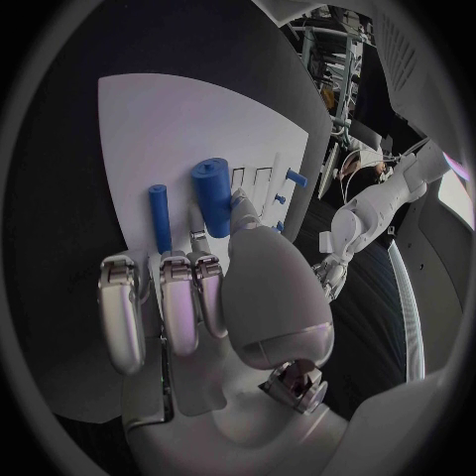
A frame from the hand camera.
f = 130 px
Determine whether the blue cylindrical peg is narrower than 3 inches. Answer yes or no.
Yes.
What distance separates the blue cylindrical peg from the camera? Roughly is fine.
4 inches.
